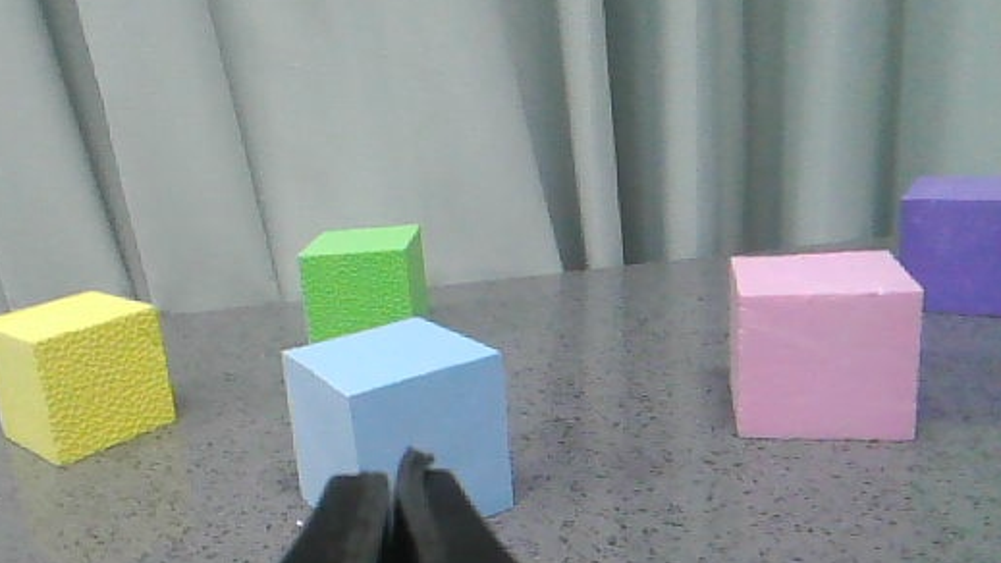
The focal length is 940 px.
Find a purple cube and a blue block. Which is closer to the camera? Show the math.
Purple cube: at (951, 230), depth ≈ 47.6 cm
Blue block: at (373, 394), depth ≈ 30.6 cm
Compare the depths: 30.6 < 47.6
Closer to the camera: blue block
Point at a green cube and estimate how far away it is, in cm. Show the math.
Position in the image: (363, 274)
Endpoints: (304, 288), (422, 273)
Size in the image = √((422 - 304)² + (288 - 273)²) = 119 px
Actual size ≈ 6.7 cm
Distance from the camera = focal length · actual size / size in the image = 940 · 6.7 / 119 = 52.9 cm
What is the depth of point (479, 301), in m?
0.603
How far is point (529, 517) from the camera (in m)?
0.335
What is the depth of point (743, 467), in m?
0.354
